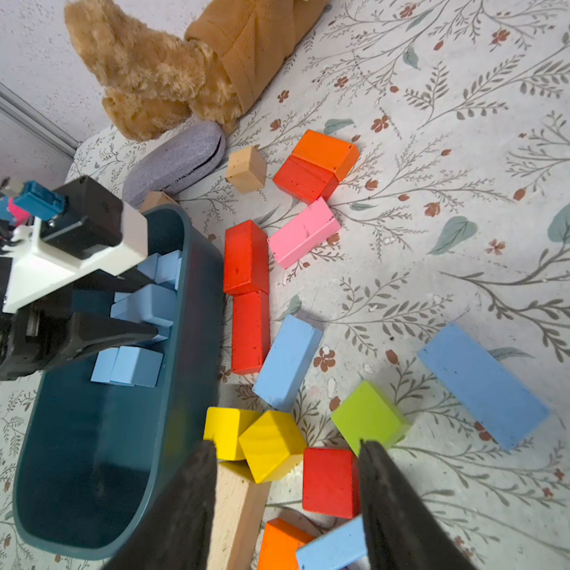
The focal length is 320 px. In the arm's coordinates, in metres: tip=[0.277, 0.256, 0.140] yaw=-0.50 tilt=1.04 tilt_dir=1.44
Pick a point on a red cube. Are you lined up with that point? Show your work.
Red cube: at (330, 481)
Where the gripper would land if lowered straight down: (398, 459)
Error right in the picture: about -0.030 m
Error up in the picture: about -0.011 m
Picture right, in the arm's axes = (cos(yaw), sin(yaw)) = (cos(-0.50), sin(-0.50)) = (0.878, -0.479)
Picture up, in the arm's axes = (-sin(yaw), cos(yaw)) = (0.479, 0.878)
Move = error right * picture right + error up * picture up = -0.030 * (0.878, -0.479) + (-0.011) * (0.479, 0.878) = (-0.032, 0.005) m
Target = tip + move = (0.277, 0.256) + (-0.032, 0.005) = (0.245, 0.261) m
Distance to move = sqrt((-0.032)^2 + 0.005^2) = 0.032 m
Lined up (within 0.02 m)? 0.032 >= 0.02, so no
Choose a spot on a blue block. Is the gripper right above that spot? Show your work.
Blue block: at (143, 305)
Where the gripper would land if lowered straight down: (398, 459)
Error right in the picture: about -0.207 m
Error up in the picture: about 0.116 m
Picture right, in the arm's axes = (cos(yaw), sin(yaw)) = (cos(-0.50), sin(-0.50)) = (0.878, -0.479)
Picture up, in the arm's axes = (-sin(yaw), cos(yaw)) = (0.479, 0.878)
Move = error right * picture right + error up * picture up = -0.207 * (0.878, -0.479) + 0.116 * (0.479, 0.878) = (-0.126, 0.201) m
Target = tip + move = (0.277, 0.256) + (-0.126, 0.201) = (0.151, 0.457) m
Distance to move = sqrt((-0.126)^2 + 0.201^2) = 0.237 m
Lined up (within 0.02 m)? 0.237 >= 0.02, so no
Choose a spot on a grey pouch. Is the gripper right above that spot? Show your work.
Grey pouch: at (175, 160)
Where the gripper would land if lowered straight down: (398, 459)
Error right in the picture: about -0.200 m
Error up in the picture: about 0.283 m
Picture right, in the arm's axes = (cos(yaw), sin(yaw)) = (cos(-0.50), sin(-0.50)) = (0.878, -0.479)
Picture up, in the arm's axes = (-sin(yaw), cos(yaw)) = (0.479, 0.878)
Move = error right * picture right + error up * picture up = -0.200 * (0.878, -0.479) + 0.283 * (0.479, 0.878) = (-0.040, 0.344) m
Target = tip + move = (0.277, 0.256) + (-0.040, 0.344) = (0.237, 0.600) m
Distance to move = sqrt((-0.040)^2 + 0.344^2) = 0.346 m
Lined up (within 0.02 m)? 0.346 >= 0.02, so no
